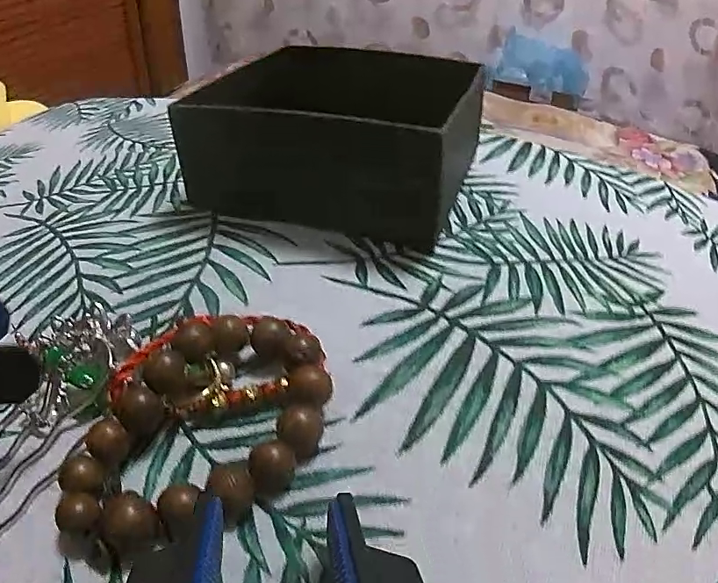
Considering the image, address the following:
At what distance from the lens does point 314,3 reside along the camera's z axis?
1981 millimetres

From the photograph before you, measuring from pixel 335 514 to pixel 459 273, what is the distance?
0.14 m

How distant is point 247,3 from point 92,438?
7.663 ft

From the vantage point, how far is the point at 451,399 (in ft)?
0.56

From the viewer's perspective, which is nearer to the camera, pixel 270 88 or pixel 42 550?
pixel 42 550

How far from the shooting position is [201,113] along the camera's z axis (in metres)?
0.23

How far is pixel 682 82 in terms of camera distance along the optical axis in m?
1.65

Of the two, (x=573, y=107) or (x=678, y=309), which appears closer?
(x=678, y=309)

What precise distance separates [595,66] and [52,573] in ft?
7.05

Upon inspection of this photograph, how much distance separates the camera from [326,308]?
0.20 meters

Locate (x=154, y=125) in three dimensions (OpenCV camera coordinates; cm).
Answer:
(-14.8, -12.9, 37.3)

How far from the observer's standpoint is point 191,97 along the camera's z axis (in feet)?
0.81

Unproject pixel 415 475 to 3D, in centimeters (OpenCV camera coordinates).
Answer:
(1.7, 5.2, 14.8)

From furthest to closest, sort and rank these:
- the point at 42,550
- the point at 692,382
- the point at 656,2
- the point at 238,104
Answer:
the point at 656,2 > the point at 238,104 > the point at 692,382 > the point at 42,550

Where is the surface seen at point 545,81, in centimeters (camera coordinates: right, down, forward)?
(69.1, -77.5, 179.0)

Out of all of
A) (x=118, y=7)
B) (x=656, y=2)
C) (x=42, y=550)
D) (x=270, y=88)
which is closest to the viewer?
(x=42, y=550)

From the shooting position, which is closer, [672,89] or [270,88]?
[270,88]

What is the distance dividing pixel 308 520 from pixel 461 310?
0.10m

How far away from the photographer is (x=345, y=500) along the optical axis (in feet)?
0.38

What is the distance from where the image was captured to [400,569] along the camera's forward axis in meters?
0.09

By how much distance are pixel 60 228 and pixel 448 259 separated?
19.9 cm

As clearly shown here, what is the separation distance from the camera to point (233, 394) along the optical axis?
0.531ft

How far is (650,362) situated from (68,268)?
25.4 cm
